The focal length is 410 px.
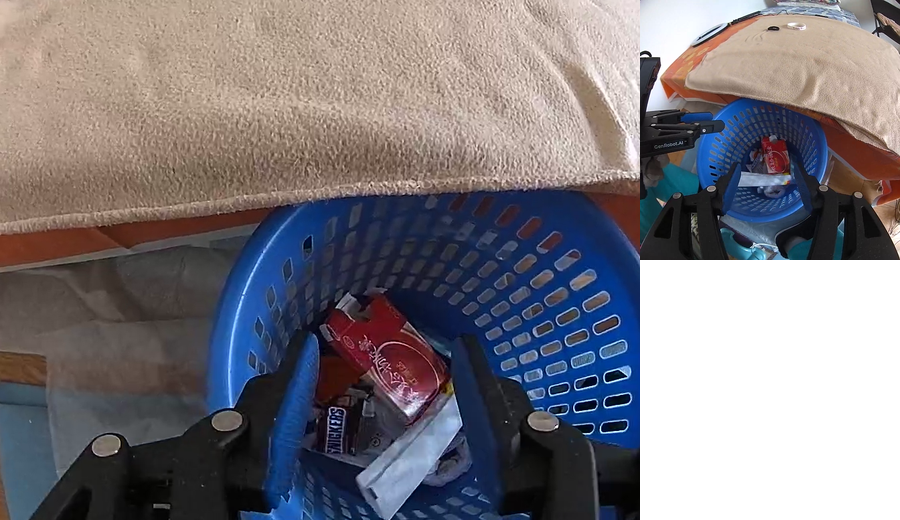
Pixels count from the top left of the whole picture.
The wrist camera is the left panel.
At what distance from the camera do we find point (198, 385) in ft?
1.264

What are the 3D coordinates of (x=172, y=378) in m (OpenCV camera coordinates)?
(-0.150, 0.118, 0.386)

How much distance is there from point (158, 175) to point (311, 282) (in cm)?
15.6

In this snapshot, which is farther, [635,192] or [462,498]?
[462,498]

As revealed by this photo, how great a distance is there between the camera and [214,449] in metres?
0.073

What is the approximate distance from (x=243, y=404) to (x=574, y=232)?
22.1 cm

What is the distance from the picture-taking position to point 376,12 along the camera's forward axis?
16.2 cm

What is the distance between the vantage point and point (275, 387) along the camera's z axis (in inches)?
3.72

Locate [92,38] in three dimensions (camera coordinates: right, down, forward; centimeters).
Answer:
(-10.6, -9.5, 14.5)

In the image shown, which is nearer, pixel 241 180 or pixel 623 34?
pixel 241 180

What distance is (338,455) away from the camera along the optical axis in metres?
0.334

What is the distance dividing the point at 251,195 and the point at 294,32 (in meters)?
0.075

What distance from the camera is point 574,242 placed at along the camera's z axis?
0.223 metres

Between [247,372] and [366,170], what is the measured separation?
0.350ft

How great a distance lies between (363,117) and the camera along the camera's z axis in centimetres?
13.5

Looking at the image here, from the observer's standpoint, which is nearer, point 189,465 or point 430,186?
point 189,465

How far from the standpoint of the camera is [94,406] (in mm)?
362
